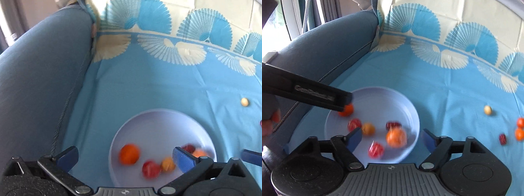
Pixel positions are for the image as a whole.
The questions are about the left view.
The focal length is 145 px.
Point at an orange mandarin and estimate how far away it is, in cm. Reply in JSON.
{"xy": [129, 154], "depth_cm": 22.9}
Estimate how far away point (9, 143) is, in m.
0.134
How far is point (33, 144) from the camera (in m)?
0.170
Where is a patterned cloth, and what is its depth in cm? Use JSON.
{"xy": [169, 76], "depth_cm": 38.3}
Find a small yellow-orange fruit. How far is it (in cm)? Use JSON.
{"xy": [167, 164], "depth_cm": 22.3}
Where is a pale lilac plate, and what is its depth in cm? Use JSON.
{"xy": [161, 123], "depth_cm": 28.1}
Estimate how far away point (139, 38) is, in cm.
47.5
